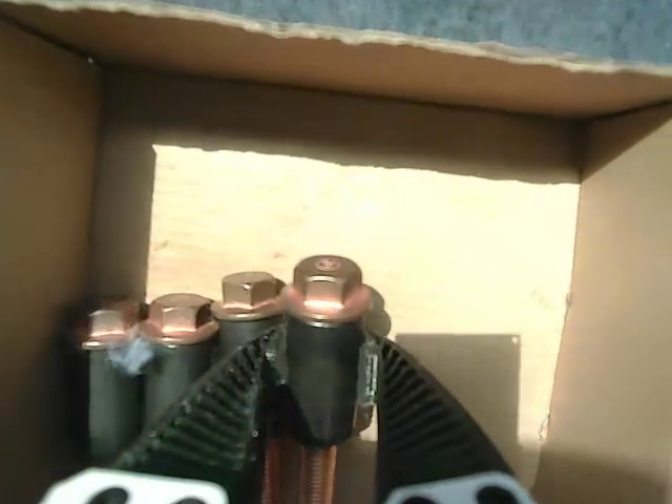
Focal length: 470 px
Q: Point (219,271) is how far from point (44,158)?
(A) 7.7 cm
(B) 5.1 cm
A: (B)
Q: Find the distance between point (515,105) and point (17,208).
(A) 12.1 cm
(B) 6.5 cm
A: (A)
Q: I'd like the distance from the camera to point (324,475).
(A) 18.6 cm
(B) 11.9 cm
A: (B)
